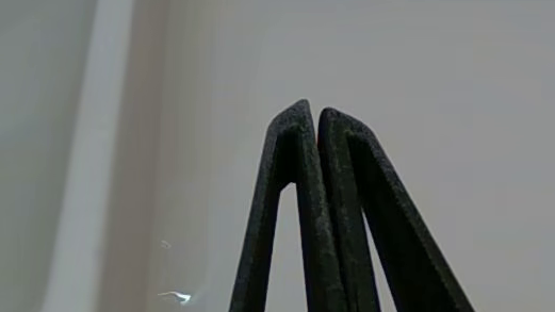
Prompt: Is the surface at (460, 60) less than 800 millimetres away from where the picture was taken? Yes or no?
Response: yes

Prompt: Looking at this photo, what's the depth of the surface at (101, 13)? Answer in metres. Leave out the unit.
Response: 0.272

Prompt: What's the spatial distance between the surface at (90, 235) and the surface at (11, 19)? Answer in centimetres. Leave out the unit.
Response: 21.0

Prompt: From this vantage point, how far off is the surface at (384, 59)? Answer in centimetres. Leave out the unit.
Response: 33.2

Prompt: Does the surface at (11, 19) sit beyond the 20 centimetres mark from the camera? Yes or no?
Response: yes

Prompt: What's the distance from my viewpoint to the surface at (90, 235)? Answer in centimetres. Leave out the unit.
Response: 21.3

